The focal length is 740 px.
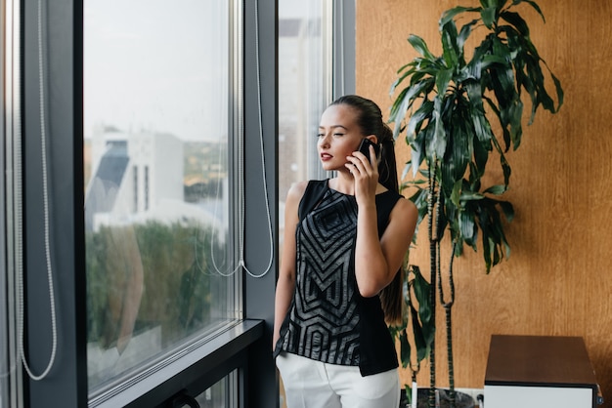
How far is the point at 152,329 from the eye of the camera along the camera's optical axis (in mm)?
2080

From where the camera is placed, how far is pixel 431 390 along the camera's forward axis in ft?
11.3

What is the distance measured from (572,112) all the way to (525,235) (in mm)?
669

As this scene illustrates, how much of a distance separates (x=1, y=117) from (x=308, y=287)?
78 centimetres

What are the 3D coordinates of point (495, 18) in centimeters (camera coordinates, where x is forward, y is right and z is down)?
(330, 85, -83)

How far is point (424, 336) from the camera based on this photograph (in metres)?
3.39

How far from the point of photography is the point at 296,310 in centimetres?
180

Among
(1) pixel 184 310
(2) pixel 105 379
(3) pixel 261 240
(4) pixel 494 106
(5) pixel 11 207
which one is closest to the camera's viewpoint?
(5) pixel 11 207

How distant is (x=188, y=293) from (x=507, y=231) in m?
2.07

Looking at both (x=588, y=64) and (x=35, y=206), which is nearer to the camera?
(x=35, y=206)

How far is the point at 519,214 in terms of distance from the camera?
3.82 meters

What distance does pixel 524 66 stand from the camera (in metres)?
3.55

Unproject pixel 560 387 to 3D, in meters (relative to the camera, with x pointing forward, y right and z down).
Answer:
(2.71, 0.94, 0.68)

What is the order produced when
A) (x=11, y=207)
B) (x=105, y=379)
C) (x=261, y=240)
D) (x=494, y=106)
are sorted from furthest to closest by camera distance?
(x=494, y=106) > (x=261, y=240) > (x=105, y=379) > (x=11, y=207)

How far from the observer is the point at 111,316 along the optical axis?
1.84 m

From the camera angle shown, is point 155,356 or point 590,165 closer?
point 155,356

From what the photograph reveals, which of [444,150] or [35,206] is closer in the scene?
[35,206]

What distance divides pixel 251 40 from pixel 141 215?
0.99m

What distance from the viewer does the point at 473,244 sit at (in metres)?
3.55

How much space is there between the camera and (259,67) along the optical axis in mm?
2697

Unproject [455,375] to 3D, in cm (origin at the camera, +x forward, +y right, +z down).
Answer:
(392, 79, 91)

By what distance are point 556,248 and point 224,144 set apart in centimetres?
201

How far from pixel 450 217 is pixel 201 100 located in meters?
1.57
